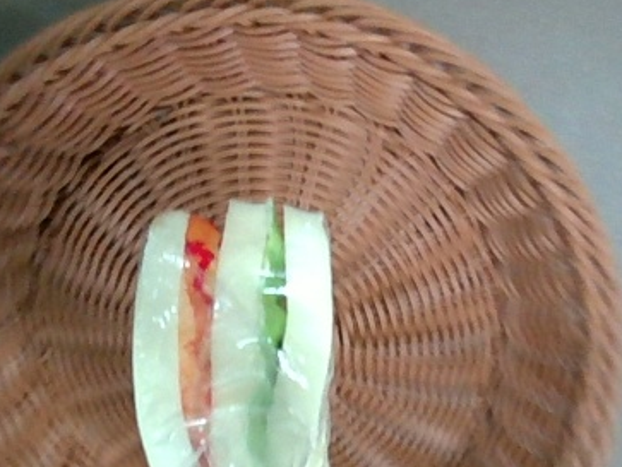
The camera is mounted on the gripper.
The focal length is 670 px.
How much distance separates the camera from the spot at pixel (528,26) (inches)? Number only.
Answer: 10.9
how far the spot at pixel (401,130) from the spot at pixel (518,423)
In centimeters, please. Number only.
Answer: 13.5
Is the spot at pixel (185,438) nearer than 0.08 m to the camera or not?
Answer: no
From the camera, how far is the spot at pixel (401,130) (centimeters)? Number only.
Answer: 27.3
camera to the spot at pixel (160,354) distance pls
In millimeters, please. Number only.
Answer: 144
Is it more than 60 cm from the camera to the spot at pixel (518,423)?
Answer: no
